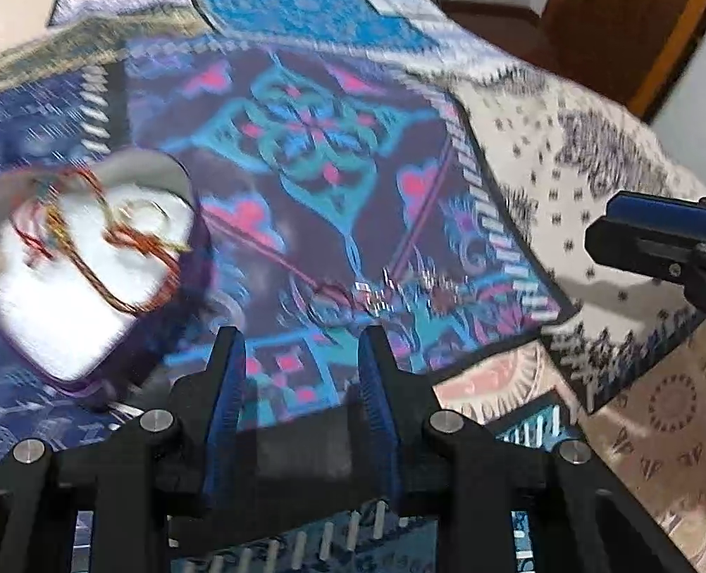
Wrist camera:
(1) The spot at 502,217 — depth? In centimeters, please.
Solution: 24.3 cm
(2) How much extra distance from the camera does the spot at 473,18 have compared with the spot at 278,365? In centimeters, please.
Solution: 148.7 cm
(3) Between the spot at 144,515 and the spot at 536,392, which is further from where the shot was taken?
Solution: the spot at 536,392
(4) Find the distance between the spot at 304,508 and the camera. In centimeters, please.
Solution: 14.0 cm
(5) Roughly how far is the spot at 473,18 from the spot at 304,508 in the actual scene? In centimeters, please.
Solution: 207.1 cm
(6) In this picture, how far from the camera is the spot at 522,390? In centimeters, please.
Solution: 18.9 cm
